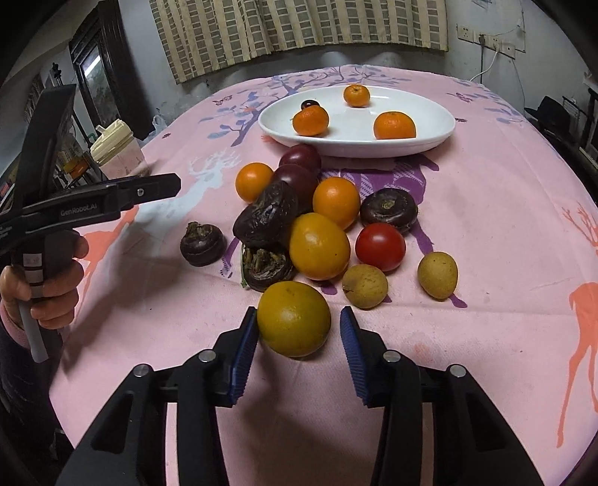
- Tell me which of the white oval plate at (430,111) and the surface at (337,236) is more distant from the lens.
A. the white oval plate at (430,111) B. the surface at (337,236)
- A. the white oval plate at (430,111)
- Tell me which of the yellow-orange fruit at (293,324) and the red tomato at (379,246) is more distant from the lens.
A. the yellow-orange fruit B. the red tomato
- B. the red tomato
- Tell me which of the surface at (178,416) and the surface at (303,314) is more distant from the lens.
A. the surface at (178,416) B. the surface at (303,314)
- B. the surface at (303,314)
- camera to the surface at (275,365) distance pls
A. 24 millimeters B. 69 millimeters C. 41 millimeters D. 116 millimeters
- D. 116 millimeters
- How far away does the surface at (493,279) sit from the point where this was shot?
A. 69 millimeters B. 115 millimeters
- B. 115 millimeters
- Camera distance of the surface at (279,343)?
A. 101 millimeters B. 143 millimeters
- A. 101 millimeters
